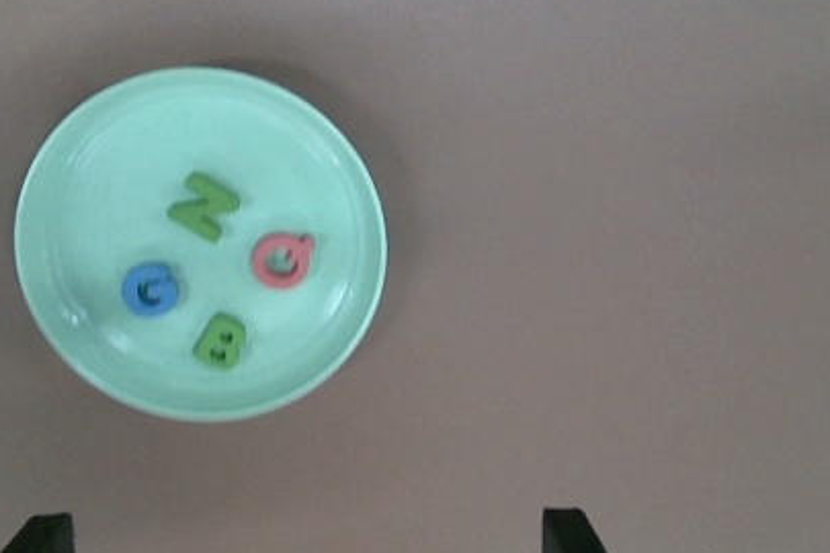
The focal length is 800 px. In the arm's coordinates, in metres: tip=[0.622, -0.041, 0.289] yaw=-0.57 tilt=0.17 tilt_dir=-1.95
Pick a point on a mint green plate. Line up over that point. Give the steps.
Mint green plate: at (103, 183)
Spot straight below the gripper: (318, 198)
Gap right in the picture ≈ -0.117 m
Gap up in the picture ≈ 0.013 m
Picture right, in the arm's axes = (cos(yaw), sin(yaw)) = (cos(-0.57), sin(-0.57)) = (0.842, -0.540)
Picture up, in the arm's axes = (-sin(yaw), cos(yaw)) = (0.540, 0.842)
Move = gap right · picture right + gap up · picture up = -0.117 · (0.842, -0.540) + 0.013 · (0.540, 0.842) = (-0.091, 0.074) m
New position = tip + move = (0.622, -0.041) + (-0.091, 0.074) = (0.531, 0.033) m
Distance to move = √((-0.091)² + 0.074²) = 0.117 m
Lined up before moving (within 0.02 m)? 0.117 ≥ 0.02, so no
